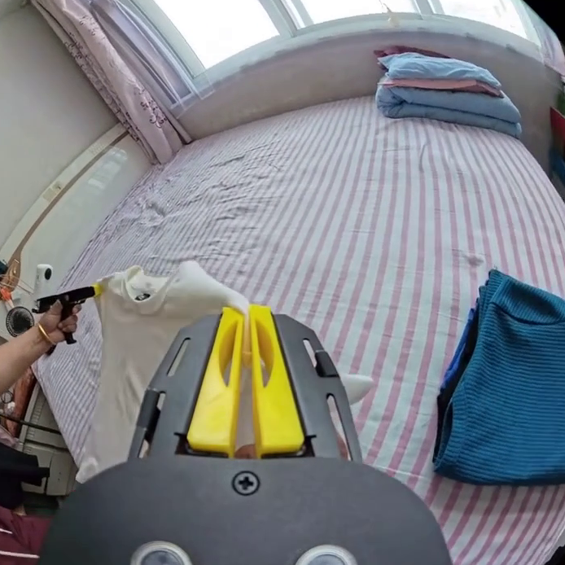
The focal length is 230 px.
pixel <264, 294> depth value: 475 mm.
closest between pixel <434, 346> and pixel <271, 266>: Pixel <434, 346>.
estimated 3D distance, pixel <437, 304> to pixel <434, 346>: 72 mm.
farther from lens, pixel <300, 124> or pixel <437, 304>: Pixel <300, 124>.
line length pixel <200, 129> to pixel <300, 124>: 979 mm.
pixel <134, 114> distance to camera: 1195 mm.
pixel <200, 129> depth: 1487 mm.
